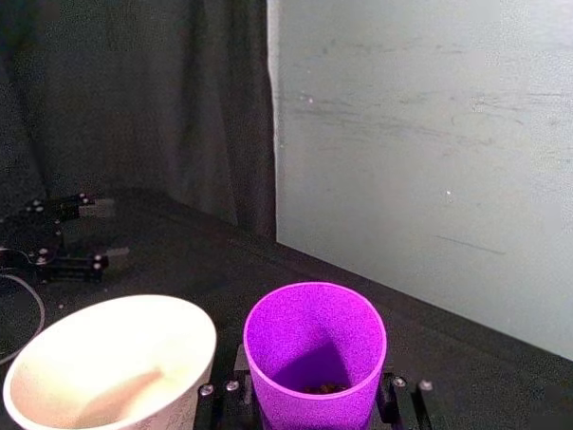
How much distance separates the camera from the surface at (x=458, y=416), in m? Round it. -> 0.30
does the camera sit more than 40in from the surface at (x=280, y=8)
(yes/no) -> no
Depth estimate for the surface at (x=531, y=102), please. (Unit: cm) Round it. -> 56
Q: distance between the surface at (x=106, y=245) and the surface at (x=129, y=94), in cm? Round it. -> 36
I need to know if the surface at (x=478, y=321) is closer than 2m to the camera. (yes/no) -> yes
